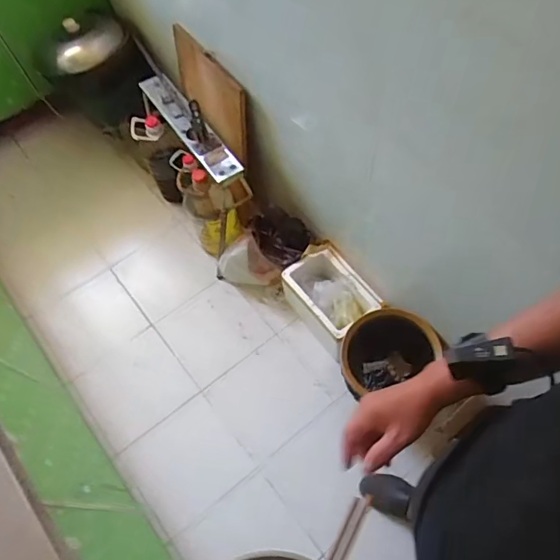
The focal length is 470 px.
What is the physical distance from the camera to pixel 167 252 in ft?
5.84

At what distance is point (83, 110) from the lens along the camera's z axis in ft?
6.55

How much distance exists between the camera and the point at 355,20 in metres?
0.81

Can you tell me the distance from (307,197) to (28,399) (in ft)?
2.97

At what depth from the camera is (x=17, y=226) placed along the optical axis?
1.99 metres

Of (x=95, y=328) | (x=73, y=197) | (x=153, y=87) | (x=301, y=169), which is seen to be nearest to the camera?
(x=301, y=169)

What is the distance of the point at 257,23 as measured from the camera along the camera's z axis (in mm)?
1086

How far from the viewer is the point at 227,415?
1.44 meters

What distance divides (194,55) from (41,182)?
0.95 m

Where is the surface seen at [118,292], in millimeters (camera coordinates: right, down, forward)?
(-559, 47, 1725)

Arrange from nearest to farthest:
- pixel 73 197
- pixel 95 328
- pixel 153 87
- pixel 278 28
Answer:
1. pixel 278 28
2. pixel 153 87
3. pixel 95 328
4. pixel 73 197

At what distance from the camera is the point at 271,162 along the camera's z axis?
1487 mm

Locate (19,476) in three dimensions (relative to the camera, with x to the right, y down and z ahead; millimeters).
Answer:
(-386, 297, 742)

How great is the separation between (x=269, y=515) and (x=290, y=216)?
0.94 m

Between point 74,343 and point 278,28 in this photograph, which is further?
point 74,343

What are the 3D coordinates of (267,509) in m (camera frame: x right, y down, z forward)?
(-0.034, 0.686, 1.389)

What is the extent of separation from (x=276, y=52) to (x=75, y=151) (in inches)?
46.76

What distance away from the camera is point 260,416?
4.783 feet

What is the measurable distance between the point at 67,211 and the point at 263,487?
1.30m

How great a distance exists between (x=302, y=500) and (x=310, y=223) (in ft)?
2.87

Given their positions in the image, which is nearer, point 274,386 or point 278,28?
point 278,28

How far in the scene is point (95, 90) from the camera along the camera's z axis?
191.6 cm

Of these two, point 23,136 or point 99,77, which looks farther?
point 23,136
